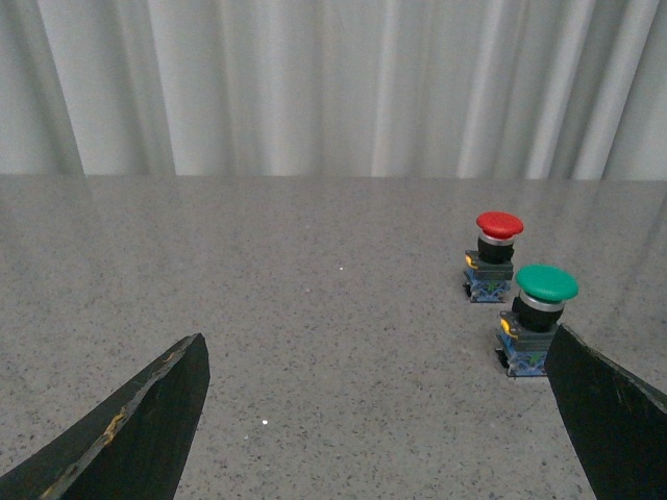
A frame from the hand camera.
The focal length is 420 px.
Prompt: How far does the spot at (442,372) lie from the point of view of this shot?
a. 18.0 in b. 27.1 in c. 7.9 in d. 11.9 in
Response: d

Prompt: Find out if the spot at (309,259) is farther than 10 in from the camera
a. Yes b. No
Response: a

Prompt: What's the camera's distance to the spot at (611,99)?
a. 24.3 in b. 11.8 in c. 5.8 in d. 49.8 in
Response: a

